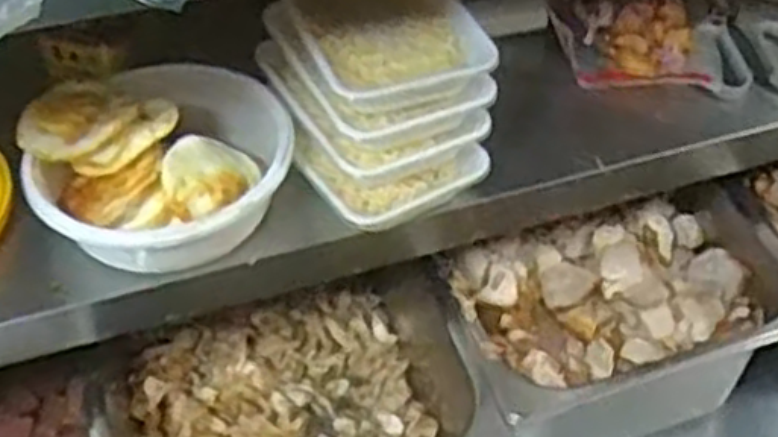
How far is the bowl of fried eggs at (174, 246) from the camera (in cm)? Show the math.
Edges: (19, 163), (292, 163)
Real size ≈ 18.2 cm
Apparent size = 292 − 19 = 273 px
Focal length ≈ 1010 px
Distance from the camera = focal length × real size ÷ apparent size = 1010 × 18.2 ÷ 273 = 67.3 cm
